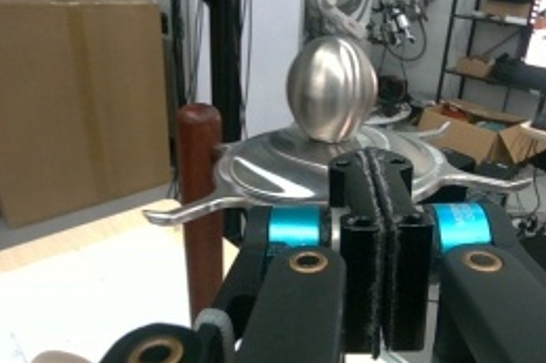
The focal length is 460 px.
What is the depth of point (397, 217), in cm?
8.3
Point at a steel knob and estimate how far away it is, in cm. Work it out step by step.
Location: (330, 74)
Edges: (331, 36), (331, 141)
Size in the image = 141 - 36 = 105 px
True size ≈ 3.4 cm
Depth = focal length × true size / size in the image = 460 × 3.4 / 105 = 14.9 cm
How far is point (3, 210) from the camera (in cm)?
187.5
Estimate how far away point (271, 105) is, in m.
2.748
